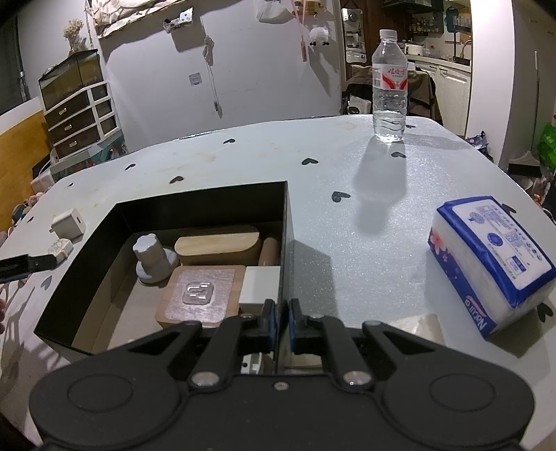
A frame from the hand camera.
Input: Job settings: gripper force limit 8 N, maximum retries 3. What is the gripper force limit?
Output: 8 N
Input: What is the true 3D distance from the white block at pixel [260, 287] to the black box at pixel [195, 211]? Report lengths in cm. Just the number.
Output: 11.0
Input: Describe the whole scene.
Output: An open black box with grey, tan and white objects inside sits on a pale table dotted with small dark heart shapes. A clear plastic bottle stands near the far edge, and a blue and white package lies on the right. Behind the table are a light wall, a small set of drawers and a doorway to a kitchen-like area.
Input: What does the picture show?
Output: A black gripper reaches over a table that holds an open black box of assorted objects, a plastic bottle and a blue and white package.
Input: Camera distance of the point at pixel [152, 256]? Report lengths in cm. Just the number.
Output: 23.4
